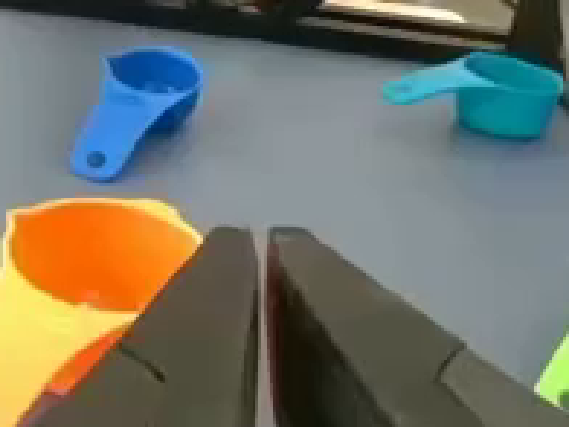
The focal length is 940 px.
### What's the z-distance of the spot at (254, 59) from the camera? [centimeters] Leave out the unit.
70.4

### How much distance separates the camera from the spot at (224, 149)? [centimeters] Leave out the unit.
55.7

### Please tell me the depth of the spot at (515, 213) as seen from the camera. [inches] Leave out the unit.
22.0

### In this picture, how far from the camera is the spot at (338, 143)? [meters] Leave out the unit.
0.598

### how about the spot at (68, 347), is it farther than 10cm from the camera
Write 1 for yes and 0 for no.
1

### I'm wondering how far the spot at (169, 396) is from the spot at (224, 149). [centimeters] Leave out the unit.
49.3

